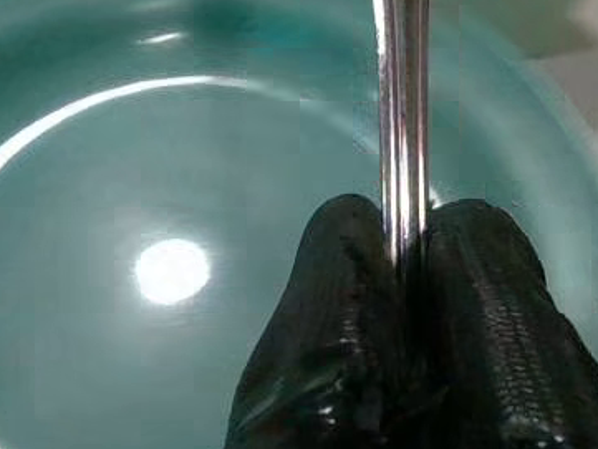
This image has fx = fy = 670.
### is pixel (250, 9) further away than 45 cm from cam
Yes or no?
no

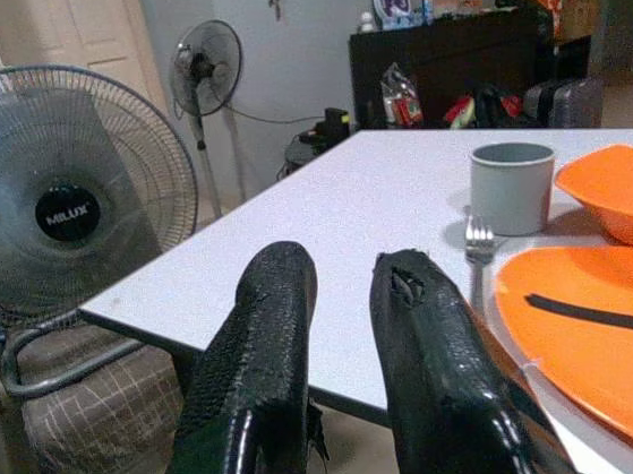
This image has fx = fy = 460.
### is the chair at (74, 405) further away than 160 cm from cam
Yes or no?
no

